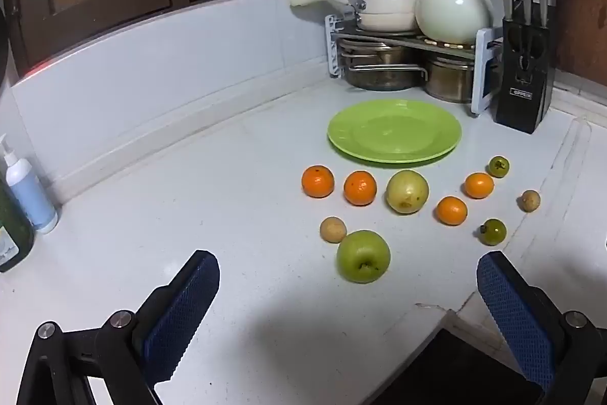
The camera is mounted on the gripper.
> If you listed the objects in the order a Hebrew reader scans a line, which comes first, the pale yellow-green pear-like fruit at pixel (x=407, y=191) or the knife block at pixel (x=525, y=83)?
The knife block.
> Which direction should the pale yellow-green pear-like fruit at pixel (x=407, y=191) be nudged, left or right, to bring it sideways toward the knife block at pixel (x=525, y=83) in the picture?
Right.
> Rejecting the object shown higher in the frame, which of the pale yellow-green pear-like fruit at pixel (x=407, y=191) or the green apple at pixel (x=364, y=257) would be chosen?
The green apple.
